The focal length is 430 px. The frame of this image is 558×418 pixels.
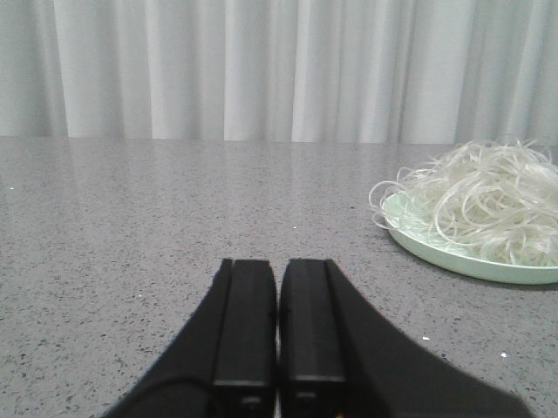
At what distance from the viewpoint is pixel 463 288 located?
321mm

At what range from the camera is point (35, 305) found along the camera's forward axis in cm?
29.3

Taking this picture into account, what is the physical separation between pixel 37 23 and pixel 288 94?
1.517 ft

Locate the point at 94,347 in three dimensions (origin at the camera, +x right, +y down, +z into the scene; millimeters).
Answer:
(-109, 93, 254)

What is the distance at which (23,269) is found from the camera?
0.34 m

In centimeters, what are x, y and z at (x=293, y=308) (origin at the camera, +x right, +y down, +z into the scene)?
(0.3, 2.6, 9.4)

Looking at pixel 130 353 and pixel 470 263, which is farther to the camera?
pixel 470 263

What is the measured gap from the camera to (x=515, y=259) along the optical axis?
1.125 ft

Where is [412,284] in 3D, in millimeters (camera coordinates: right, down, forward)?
(101, 72, 325)

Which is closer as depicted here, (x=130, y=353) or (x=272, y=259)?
(x=130, y=353)

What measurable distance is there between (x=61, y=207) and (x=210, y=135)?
15.32 inches

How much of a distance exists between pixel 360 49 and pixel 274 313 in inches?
29.38

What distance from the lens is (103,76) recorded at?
30.82 inches

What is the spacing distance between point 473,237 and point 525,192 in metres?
0.05

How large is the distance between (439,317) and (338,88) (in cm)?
59.1

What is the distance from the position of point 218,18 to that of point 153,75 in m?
0.15

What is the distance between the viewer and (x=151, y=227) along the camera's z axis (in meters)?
0.42

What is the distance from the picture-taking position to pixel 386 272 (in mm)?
341

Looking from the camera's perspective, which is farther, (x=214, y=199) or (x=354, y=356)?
(x=214, y=199)

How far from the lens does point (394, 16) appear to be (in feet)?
2.41

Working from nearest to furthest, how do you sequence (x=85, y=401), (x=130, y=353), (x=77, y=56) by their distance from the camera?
(x=85, y=401)
(x=130, y=353)
(x=77, y=56)

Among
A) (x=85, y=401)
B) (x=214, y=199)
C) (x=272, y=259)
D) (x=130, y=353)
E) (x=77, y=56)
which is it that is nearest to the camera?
(x=85, y=401)

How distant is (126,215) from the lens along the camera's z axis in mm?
443
